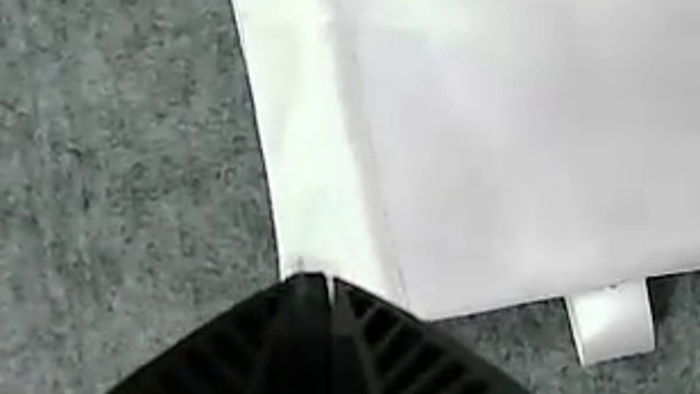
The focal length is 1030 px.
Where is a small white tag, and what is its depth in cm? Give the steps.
Pixel: (608, 320)
Edges: (571, 332), (653, 314)
Span in the image = sqrt((653 - 571)^2 + (332 - 314)^2) = 84 px
Real span ≈ 1.5 cm
Depth = focal length * real span / span in the image = 1030 * 1.5 / 84 = 18.4 cm
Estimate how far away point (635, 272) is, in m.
0.19
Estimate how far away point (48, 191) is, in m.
0.21
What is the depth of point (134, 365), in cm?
20.7
